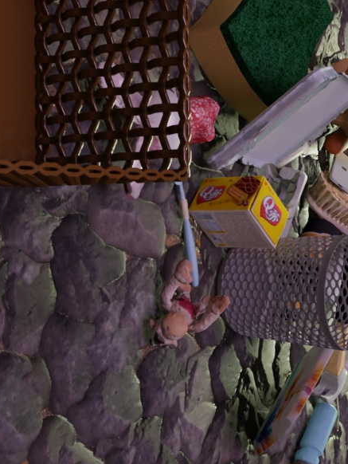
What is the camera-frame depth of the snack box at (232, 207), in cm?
99.3
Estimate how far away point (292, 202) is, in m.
1.076
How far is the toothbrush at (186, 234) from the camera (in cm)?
96.9
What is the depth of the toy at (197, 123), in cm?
88.6
